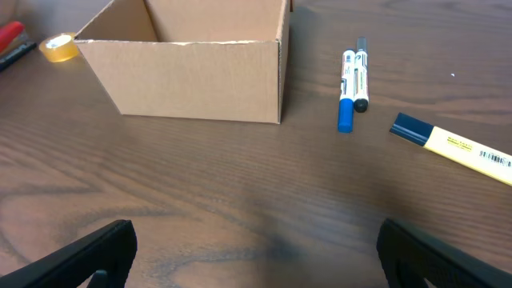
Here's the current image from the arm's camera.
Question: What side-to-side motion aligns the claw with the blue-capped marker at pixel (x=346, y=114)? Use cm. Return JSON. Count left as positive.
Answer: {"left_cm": -9.4}

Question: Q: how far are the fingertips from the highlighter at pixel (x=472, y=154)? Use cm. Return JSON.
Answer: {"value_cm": 23.7}

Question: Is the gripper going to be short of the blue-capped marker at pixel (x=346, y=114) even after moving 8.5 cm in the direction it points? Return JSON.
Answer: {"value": true}

